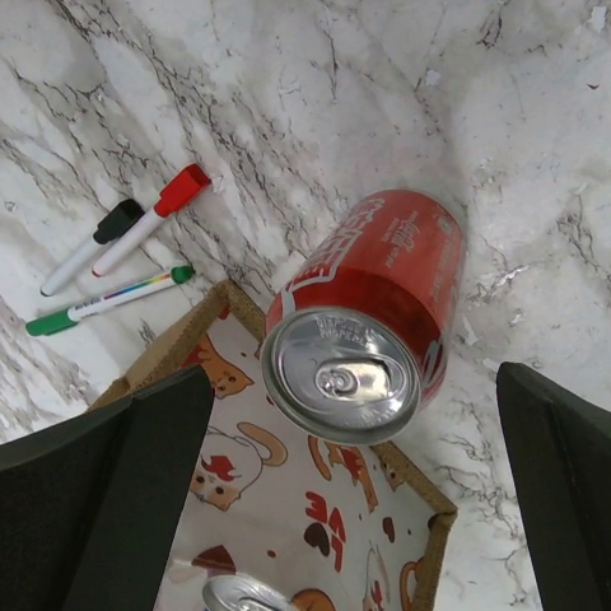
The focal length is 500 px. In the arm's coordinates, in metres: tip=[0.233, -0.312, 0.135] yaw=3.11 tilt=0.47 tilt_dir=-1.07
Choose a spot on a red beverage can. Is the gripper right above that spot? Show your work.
Red beverage can: pixel (360, 325)
Spot straight below the gripper: (358, 363)
Error right in the picture ≈ 0.001 m
Error up in the picture ≈ 0.013 m
Picture right, in the arm's axes = (cos(yaw), sin(yaw)) = (cos(3.11), sin(3.11)) = (-1.000, 0.032)
Picture up, in the arm's axes = (-sin(yaw), cos(yaw)) = (-0.032, -1.000)
Move = error right · picture right + error up · picture up = 0.001 · (-1.000, 0.032) + 0.013 · (-0.032, -1.000) = (-0.001, -0.013) m
New position = tip + move = (0.233, -0.312) + (-0.001, -0.013) = (0.232, -0.325) m
Distance to move = √((-0.001)² + (-0.013)²) = 0.013 m
Lined up (within 0.02 m)? 0.013 < 0.02, so yes
